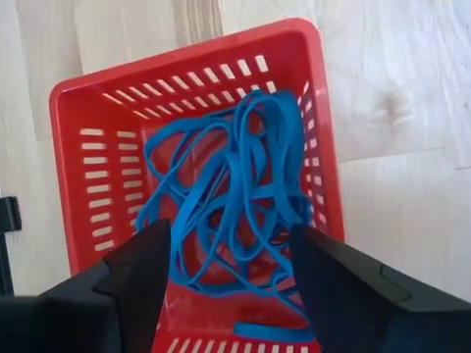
Which direction, left or right, aligns the end effector with the red basket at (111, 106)?
a) left
b) right
=> a
In the gripper's own coordinates, how far up or down is the red basket from its approach axis?
a) down 35 millimetres
b) up 35 millimetres
=> b
Estimate how much forward motion is left before the fingertips draw level with the red basket.
a) 59 millimetres
b) 276 millimetres
c) 128 millimetres
d) 27 millimetres
=> a
